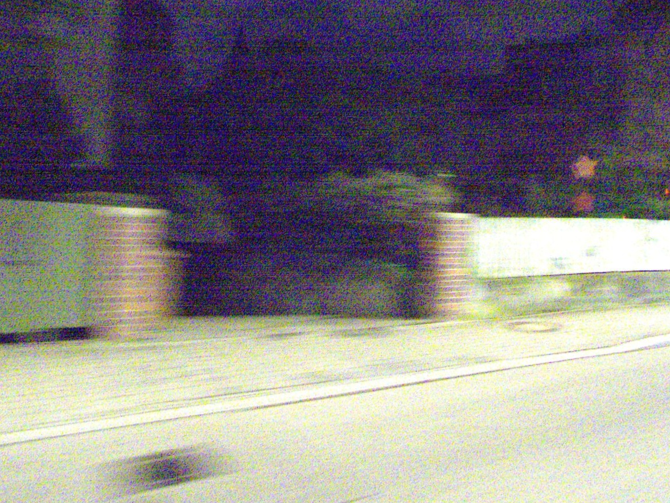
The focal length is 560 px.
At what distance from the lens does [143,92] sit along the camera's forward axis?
24.3m

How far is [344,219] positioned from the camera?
11589mm

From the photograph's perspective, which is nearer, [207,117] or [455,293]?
[455,293]

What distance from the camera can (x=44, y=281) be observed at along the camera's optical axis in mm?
6178

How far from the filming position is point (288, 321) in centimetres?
861

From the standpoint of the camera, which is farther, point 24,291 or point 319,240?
point 319,240

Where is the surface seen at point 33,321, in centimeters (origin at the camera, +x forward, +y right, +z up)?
(614, -335, -74)

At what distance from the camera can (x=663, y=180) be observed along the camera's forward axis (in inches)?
483

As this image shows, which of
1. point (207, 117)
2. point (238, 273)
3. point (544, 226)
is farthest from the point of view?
point (207, 117)

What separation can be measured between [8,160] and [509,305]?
12541 mm

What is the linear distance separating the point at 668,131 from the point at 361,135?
6.84 metres

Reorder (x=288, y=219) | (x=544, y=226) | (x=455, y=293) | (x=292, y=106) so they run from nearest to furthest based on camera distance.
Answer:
(x=455, y=293) < (x=544, y=226) < (x=288, y=219) < (x=292, y=106)

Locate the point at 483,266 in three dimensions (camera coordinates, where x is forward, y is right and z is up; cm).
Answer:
(914, 238, -23)

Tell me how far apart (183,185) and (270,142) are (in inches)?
122

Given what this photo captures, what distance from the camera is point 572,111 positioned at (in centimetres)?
3644

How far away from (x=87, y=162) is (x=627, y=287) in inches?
632

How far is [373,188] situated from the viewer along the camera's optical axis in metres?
10.7

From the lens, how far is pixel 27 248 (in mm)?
6044

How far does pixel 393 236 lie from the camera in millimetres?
10262

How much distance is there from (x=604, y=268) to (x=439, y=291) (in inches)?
157

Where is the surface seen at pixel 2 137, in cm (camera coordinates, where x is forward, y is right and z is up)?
(1279, -783, 258)

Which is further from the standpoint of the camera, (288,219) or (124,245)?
(288,219)

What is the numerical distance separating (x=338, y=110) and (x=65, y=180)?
7.54m
